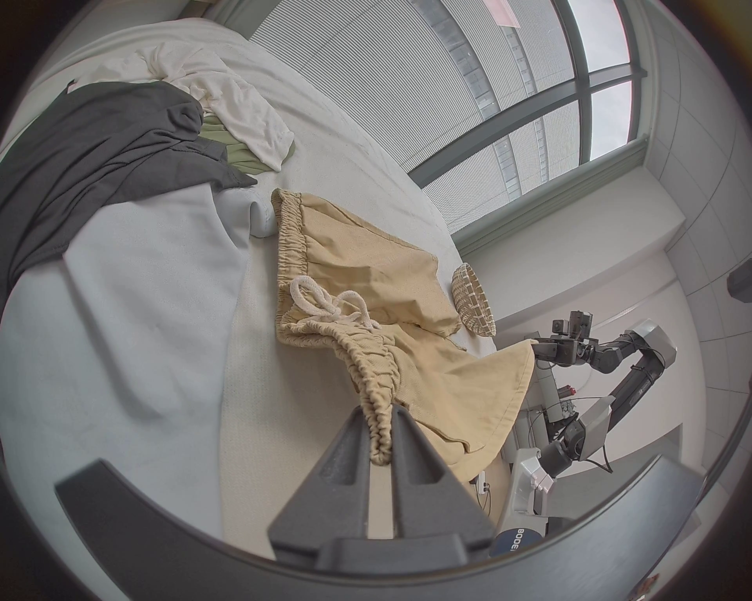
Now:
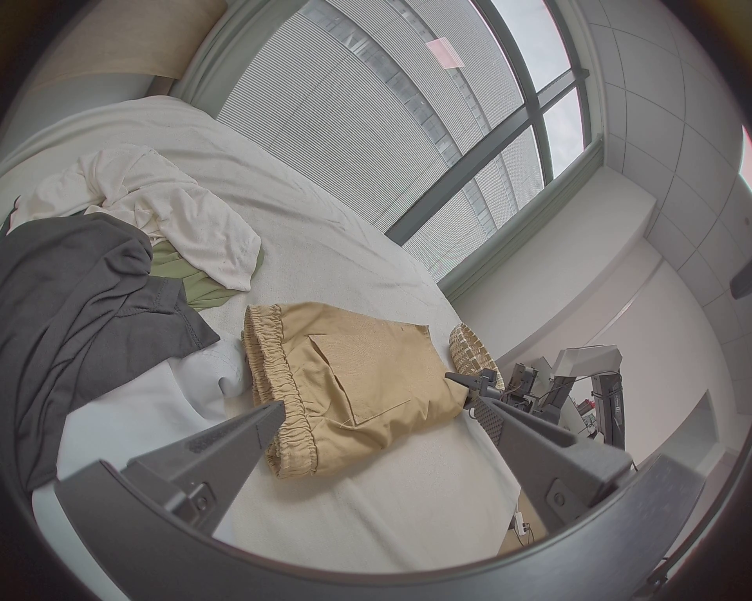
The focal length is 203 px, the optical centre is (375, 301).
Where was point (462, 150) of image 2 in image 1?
[502, 108]
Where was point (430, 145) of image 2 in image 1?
[470, 98]
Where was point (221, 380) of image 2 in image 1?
[252, 205]
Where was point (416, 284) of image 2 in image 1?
[429, 224]
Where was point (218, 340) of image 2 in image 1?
[255, 184]
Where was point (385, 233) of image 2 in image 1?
[407, 172]
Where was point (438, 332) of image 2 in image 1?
[443, 270]
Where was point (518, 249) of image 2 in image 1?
[537, 220]
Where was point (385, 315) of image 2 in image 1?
[397, 232]
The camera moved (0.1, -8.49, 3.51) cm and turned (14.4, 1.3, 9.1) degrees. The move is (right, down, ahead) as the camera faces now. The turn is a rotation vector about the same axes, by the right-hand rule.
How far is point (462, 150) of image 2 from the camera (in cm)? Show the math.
Match in image 1: (502, 108)
Lens distortion: too large to triangulate
Estimated depth ≈ 118.0 cm
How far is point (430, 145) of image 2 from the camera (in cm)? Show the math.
Match in image 1: (470, 98)
Lens distortion: too large to triangulate
Estimated depth ≈ 110.2 cm
